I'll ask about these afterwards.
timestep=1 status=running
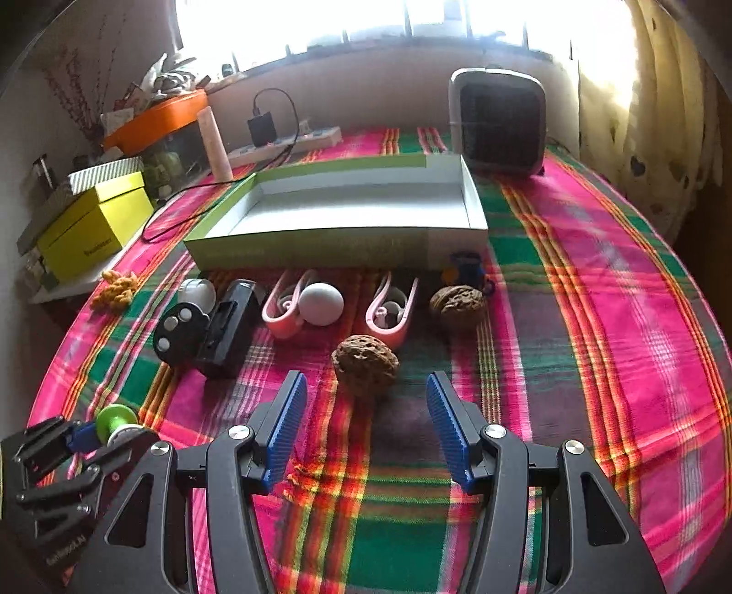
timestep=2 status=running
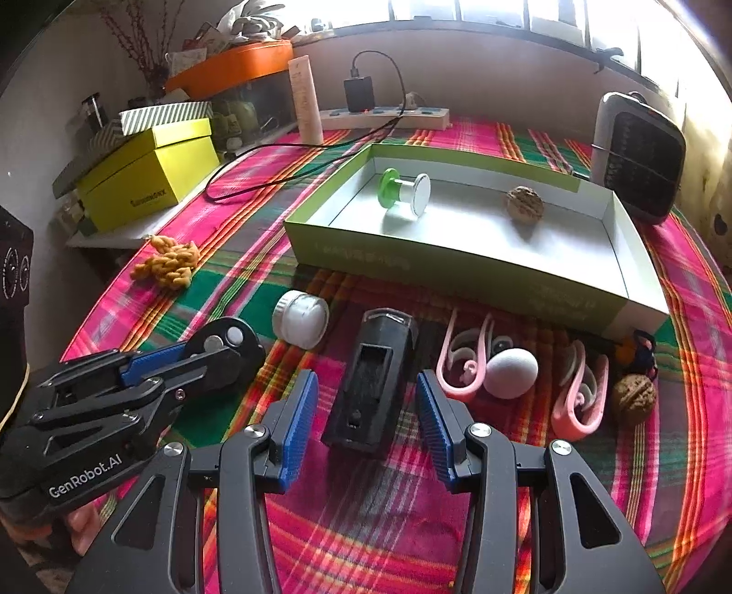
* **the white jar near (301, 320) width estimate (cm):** 3
